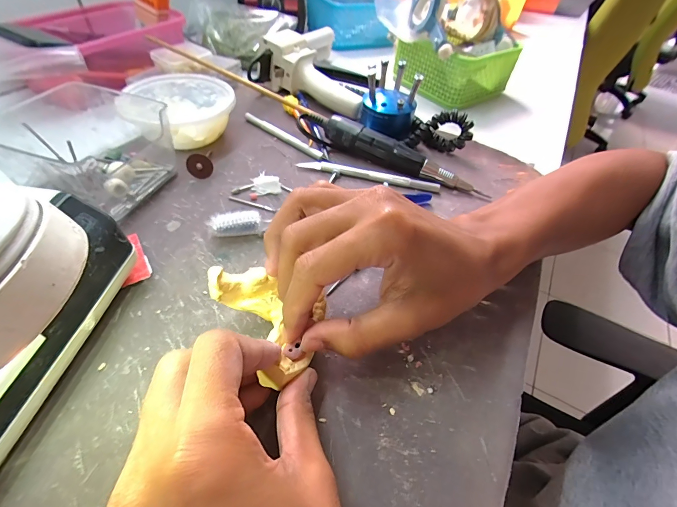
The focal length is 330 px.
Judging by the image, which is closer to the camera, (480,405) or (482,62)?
(480,405)

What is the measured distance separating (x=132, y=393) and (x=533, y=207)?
28.0cm

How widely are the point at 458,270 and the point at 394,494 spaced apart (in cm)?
11.5

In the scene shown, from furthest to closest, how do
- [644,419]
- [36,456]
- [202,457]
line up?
[644,419] → [36,456] → [202,457]

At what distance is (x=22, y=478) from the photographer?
15.4 centimetres

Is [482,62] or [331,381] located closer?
[331,381]

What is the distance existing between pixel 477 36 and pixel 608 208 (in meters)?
0.34

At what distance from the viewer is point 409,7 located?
17.07 inches

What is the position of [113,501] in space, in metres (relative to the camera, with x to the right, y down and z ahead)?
(-0.067, 0.074, 0.099)

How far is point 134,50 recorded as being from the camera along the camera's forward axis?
1.270ft

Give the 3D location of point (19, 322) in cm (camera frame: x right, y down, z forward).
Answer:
(-7.9, 1.7, 8.3)

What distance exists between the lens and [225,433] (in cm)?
10.5

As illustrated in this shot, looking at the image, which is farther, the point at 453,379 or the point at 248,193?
the point at 248,193

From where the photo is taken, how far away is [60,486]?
6.05 inches

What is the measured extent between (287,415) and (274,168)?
0.24 metres

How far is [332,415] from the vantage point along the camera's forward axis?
18.3 cm

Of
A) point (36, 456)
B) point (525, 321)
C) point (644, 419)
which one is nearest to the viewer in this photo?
point (36, 456)

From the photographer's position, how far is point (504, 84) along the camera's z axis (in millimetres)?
473

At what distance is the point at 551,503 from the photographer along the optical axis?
0.919 feet

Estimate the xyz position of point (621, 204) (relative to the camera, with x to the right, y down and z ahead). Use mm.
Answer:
(226, -39, 267)

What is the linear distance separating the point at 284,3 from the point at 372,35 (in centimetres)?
15.4

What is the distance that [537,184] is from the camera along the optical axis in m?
0.26

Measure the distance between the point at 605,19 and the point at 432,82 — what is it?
0.84 meters
